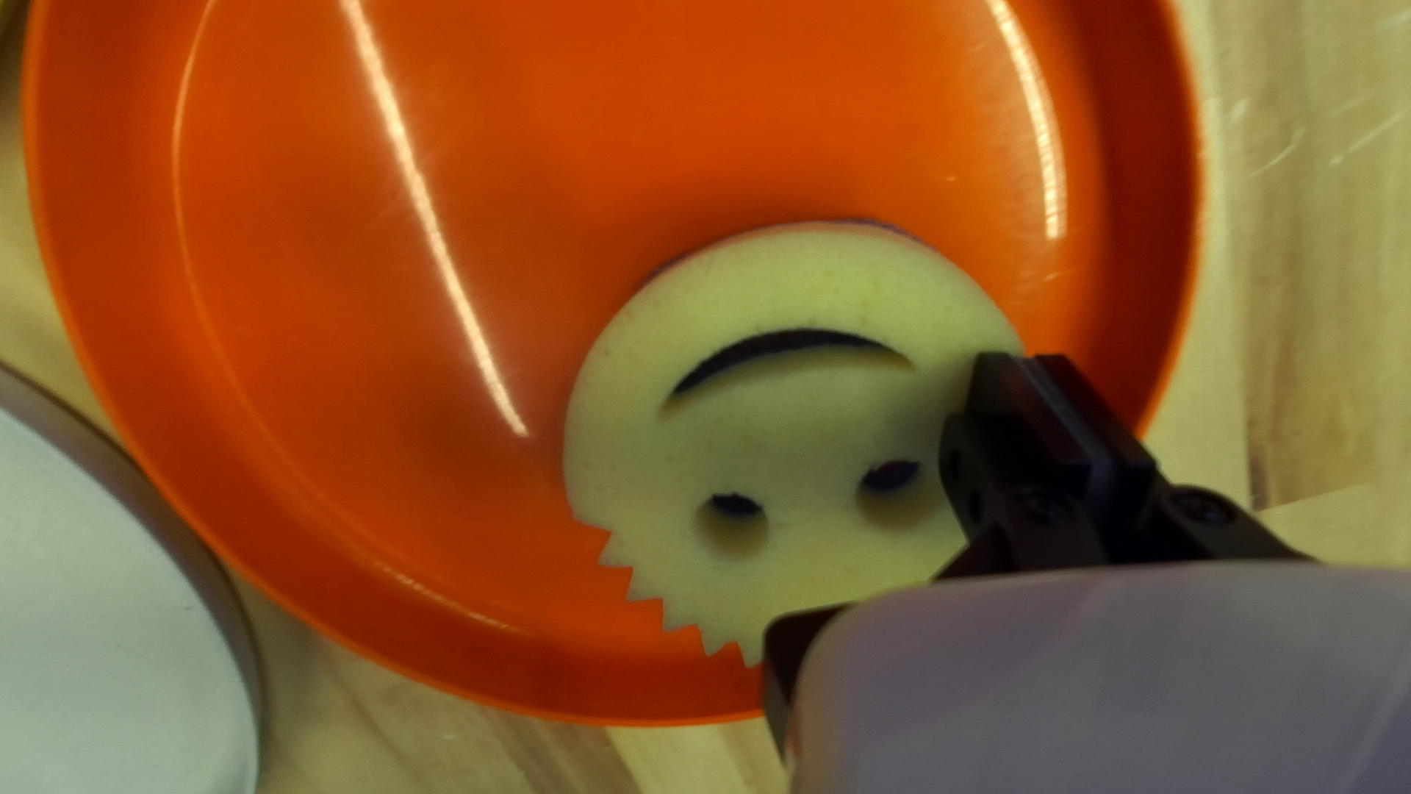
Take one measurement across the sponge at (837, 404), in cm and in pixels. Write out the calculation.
Actual size ≈ 9.7 cm
Opposite edges: (589, 523), (1008, 323)
Size in pixels = √((1008 - 589)² + (523 - 323)²) = 464 px
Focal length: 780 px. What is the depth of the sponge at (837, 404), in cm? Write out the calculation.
Distance = focal length · actual size / size in pixels = 780 · 9.7 / 464 = 16.3 cm
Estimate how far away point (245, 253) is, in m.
0.190
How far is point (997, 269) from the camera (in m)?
0.193
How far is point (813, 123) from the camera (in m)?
0.178
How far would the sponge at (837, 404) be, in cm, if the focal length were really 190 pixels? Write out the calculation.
Distance = focal length · actual size / size in pixels = 190 · 9.7 / 464 = 4.0 cm
